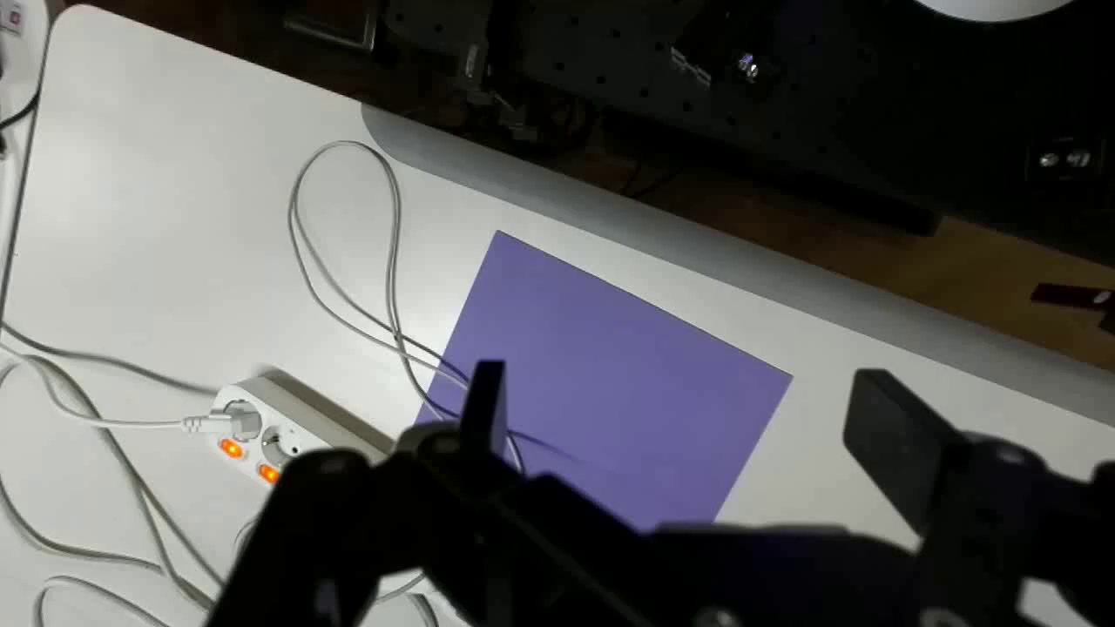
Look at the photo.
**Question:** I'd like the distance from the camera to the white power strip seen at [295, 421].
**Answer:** Around 538 millimetres

